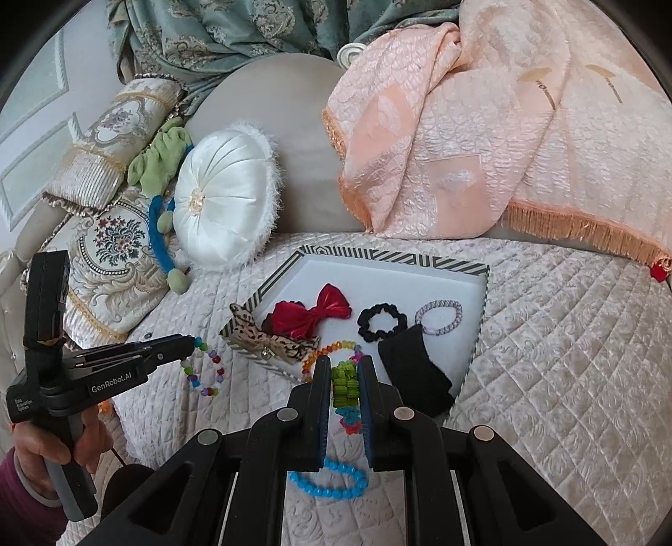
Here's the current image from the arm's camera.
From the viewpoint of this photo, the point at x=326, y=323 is 35.9 cm away.
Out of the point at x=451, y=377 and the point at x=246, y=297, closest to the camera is the point at x=451, y=377.
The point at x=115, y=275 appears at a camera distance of 52.5 cm.
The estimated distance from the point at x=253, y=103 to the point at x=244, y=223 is 33.6 cm.
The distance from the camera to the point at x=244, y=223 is 51.3 cm.
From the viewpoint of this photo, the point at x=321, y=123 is 45.7 cm away.
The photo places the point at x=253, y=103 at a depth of 49.4 cm.
